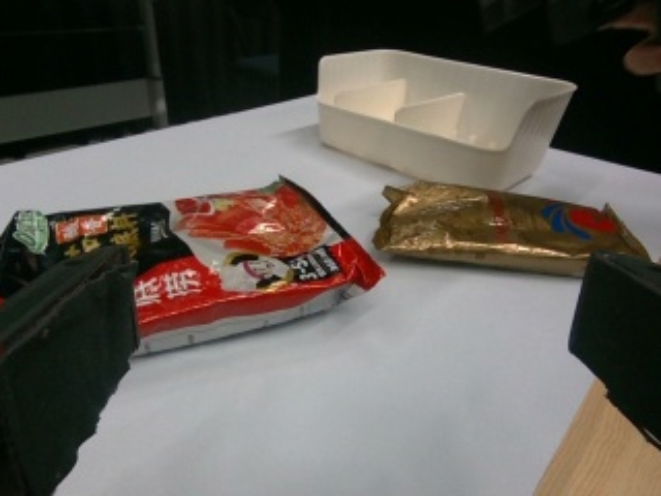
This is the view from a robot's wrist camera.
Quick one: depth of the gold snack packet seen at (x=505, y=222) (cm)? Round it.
Approx. 33 centimetres.

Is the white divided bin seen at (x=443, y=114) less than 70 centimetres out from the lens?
Yes.

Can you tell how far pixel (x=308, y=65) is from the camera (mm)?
Approx. 1423 millimetres.

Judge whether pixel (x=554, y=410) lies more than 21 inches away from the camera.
No.

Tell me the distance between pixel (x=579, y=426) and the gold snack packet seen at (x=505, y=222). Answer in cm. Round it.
Approx. 15 centimetres.

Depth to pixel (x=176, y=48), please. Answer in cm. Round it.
Approx. 226 centimetres.

